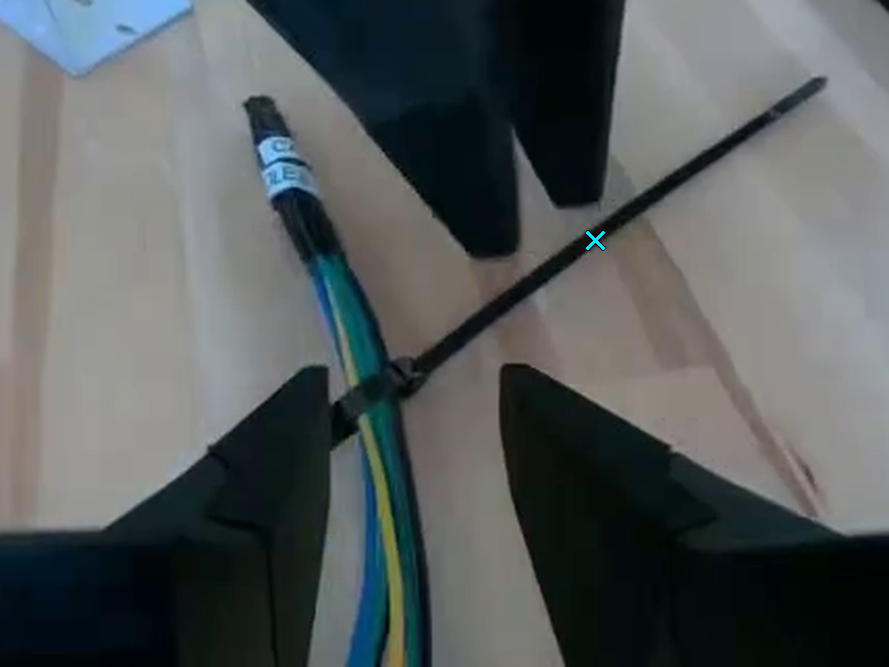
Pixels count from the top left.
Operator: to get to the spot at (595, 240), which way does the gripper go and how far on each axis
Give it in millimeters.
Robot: Right 55mm, up 3mm, forward 87mm
